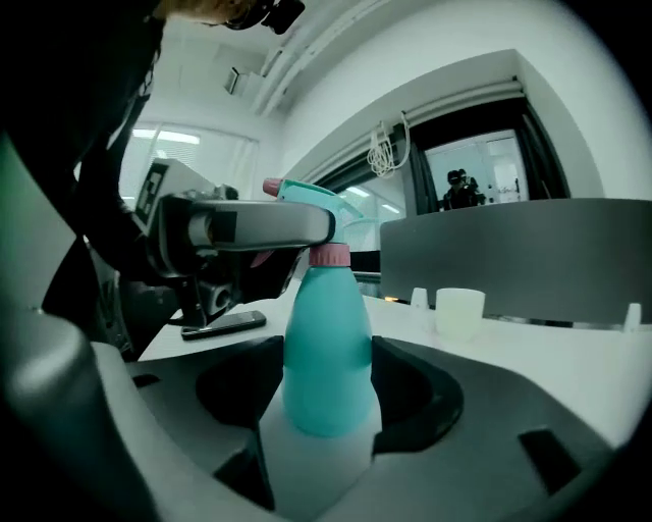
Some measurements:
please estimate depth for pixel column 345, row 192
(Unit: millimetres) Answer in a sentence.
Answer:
In camera coordinates, pixel column 345, row 192 has a depth of 1600 millimeters.
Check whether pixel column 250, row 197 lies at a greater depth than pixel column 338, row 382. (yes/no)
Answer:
yes
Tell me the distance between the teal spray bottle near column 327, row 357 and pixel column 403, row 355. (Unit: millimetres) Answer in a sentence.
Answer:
Between the teal spray bottle near column 327, row 357 and pixel column 403, row 355, the distance is 40 millimeters.
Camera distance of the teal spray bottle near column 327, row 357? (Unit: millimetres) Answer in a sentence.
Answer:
From the viewpoint of this photo, the teal spray bottle near column 327, row 357 is 76 millimeters away.
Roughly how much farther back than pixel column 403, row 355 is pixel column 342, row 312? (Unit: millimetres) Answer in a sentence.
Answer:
Taking pixel column 403, row 355 as the reference, pixel column 342, row 312 is farther away by 24 millimeters.
